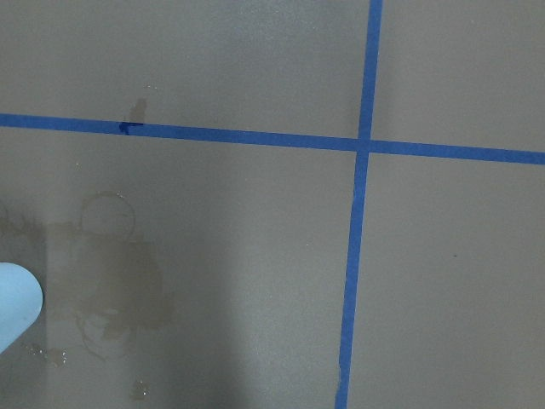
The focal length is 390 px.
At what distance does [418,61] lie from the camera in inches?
12.29

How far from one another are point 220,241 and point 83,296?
0.120 metres

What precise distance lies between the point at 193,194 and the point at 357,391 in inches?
8.46

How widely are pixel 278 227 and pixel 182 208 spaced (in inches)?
3.09

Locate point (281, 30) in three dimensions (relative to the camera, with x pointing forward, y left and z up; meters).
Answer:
(0.308, -0.007, 0.135)

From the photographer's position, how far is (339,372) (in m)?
0.331

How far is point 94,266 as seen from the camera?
0.318 metres

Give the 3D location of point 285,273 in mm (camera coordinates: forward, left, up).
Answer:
(323, -11, -58)

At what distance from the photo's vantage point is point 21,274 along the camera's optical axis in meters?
0.301

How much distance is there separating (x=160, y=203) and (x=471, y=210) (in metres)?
0.254

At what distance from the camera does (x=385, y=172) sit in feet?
1.045

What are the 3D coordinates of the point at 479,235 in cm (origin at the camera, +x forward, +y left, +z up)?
(32.4, -17.0, -2.7)

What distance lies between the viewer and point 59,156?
31.1 cm

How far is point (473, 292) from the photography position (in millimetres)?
328

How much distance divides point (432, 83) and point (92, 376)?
14.41 inches

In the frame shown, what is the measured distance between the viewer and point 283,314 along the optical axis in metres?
0.326

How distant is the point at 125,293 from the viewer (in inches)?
12.63

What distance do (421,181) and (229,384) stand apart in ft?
0.762
